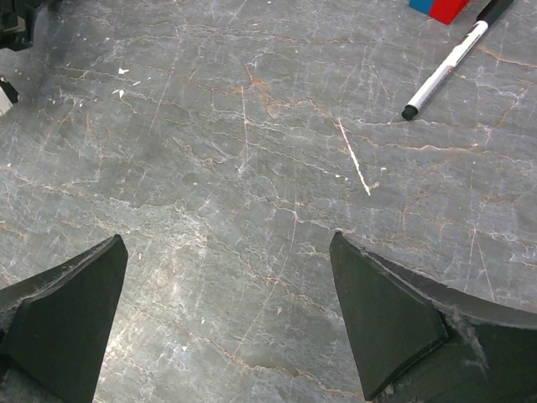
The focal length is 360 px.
Is the marker less than 600 mm from the gripper's fingertips? Answer yes or no. -> yes
